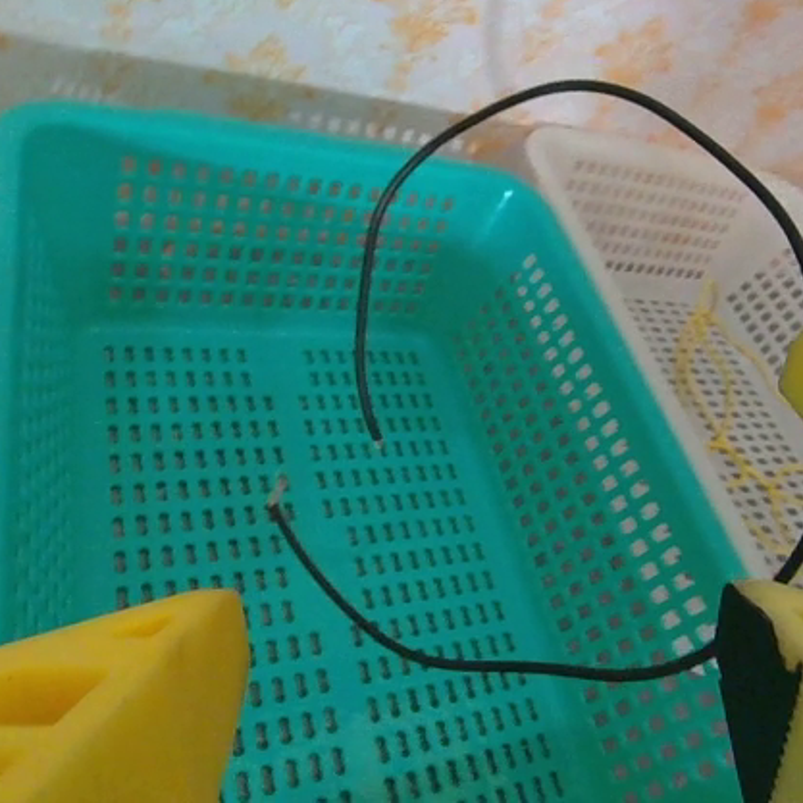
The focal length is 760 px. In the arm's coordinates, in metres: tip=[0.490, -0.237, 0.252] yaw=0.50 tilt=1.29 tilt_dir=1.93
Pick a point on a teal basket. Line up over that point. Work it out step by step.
Teal basket: pixel (164, 259)
Going straight down, the gripper lands: below the image
Offset right in the image ≈ -0.079 m
Offset up in the image ≈ 0.241 m
Image right, in the arm's axes = (cos(yaw), sin(yaw)) = (cos(0.50), sin(0.50)) = (0.878, 0.479)
Image up, in the arm's axes = (-sin(yaw), cos(yaw)) = (-0.479, 0.878)
Move = offset right · image right + offset up · image up = -0.079 · (0.878, 0.479) + 0.241 · (-0.479, 0.878) = (-0.185, 0.174) m
New position = tip + move = (0.490, -0.237) + (-0.185, 0.174) = (0.305, -0.063) m
Distance to move = √((-0.185)² + 0.174²) = 0.254 m
Lined up already (within 0.02 m)? 0.254 ≥ 0.02, so no
